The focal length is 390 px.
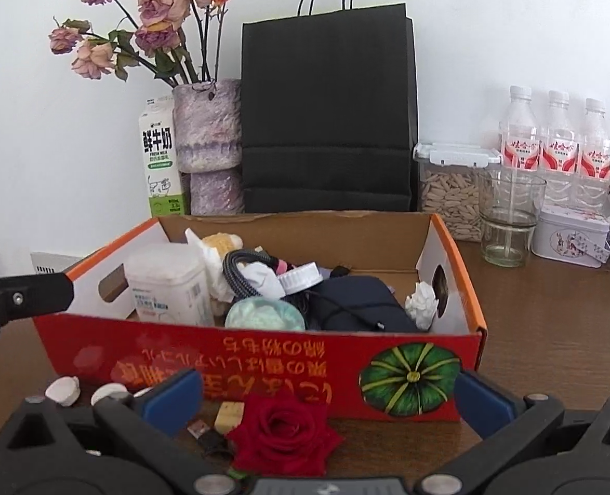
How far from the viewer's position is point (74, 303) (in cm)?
29.7

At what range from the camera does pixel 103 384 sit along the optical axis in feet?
0.86

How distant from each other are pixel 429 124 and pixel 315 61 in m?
0.21

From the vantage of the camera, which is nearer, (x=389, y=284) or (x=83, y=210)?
(x=389, y=284)

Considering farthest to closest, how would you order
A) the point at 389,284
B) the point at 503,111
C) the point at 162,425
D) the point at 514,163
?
the point at 503,111 → the point at 514,163 → the point at 389,284 → the point at 162,425

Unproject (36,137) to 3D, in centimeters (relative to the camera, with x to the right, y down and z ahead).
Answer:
(-80.6, -34.7, 92.2)

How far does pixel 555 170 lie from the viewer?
1.541 feet

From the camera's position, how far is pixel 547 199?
48.3cm

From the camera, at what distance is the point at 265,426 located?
18.4 centimetres

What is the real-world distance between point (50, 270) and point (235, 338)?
47.76 inches

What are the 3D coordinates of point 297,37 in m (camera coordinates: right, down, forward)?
(-0.014, -0.304, 0.499)

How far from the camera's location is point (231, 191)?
64.0cm

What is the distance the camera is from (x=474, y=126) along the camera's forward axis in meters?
0.55

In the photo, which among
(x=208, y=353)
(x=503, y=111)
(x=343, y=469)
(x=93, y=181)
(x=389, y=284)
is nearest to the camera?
(x=343, y=469)

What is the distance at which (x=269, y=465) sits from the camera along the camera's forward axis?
0.18 m

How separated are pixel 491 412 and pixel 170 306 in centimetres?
24.8

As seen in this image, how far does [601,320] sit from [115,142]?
96.1 cm

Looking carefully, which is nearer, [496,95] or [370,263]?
[370,263]

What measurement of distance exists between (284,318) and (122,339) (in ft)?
0.37

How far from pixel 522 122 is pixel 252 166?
1.343ft

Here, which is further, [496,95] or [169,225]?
[496,95]

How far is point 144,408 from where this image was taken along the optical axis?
91 mm

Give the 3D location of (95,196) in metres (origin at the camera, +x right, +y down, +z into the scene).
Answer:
(-0.544, -0.140, 0.898)
